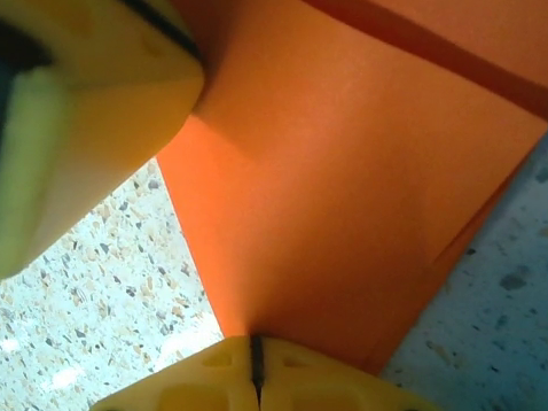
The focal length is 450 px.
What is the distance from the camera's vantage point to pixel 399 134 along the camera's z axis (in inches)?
2.58

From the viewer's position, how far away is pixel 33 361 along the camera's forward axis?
0.470 ft

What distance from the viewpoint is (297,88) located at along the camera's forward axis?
0.229ft

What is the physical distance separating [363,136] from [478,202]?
0.061ft

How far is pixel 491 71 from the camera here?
0.06 metres

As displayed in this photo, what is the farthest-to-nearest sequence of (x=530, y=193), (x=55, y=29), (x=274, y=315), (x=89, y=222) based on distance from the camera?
(x=89, y=222)
(x=274, y=315)
(x=530, y=193)
(x=55, y=29)

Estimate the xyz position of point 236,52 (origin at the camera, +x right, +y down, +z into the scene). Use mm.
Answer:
(-6, -25, 72)

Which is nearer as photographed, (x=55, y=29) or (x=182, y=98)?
(x=55, y=29)

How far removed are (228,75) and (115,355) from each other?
85 millimetres

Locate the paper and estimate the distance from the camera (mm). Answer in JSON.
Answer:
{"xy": [345, 180], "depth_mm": 71}

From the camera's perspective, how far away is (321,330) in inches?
3.31

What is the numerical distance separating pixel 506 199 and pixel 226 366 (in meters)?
0.05

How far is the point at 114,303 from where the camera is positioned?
0.11m

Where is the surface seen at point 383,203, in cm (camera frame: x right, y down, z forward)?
(1.7, 0.0, 7.0)

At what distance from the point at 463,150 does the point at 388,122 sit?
1.1cm

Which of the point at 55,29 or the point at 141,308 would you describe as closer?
the point at 55,29

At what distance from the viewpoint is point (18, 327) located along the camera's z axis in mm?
142

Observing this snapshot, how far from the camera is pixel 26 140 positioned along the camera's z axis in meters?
0.04
